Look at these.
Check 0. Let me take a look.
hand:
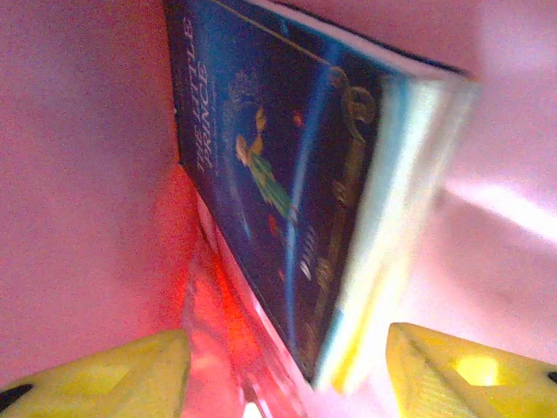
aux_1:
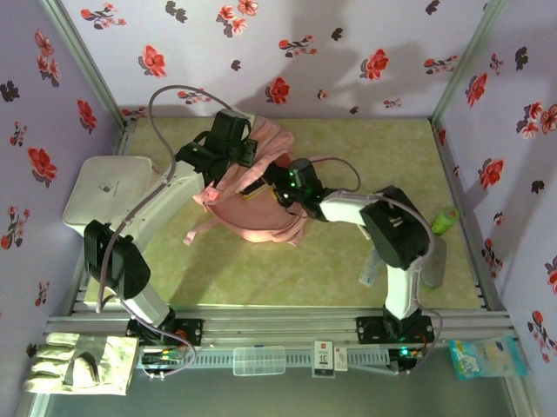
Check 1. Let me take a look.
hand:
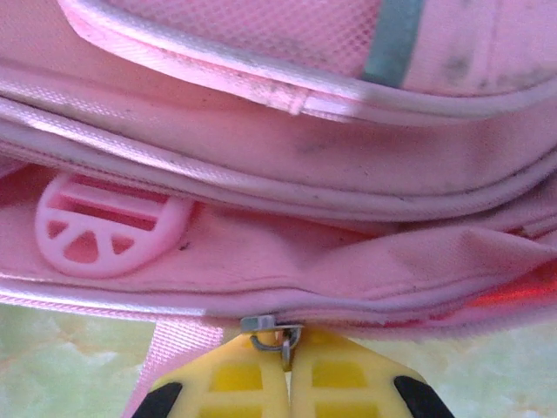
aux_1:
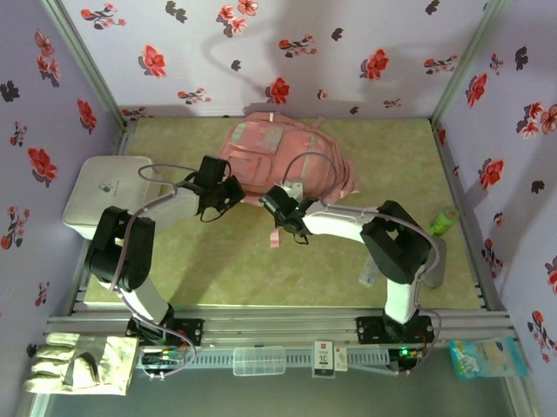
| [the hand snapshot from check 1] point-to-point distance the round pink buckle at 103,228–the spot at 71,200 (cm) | 1 |
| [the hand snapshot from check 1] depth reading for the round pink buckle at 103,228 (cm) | 8 |
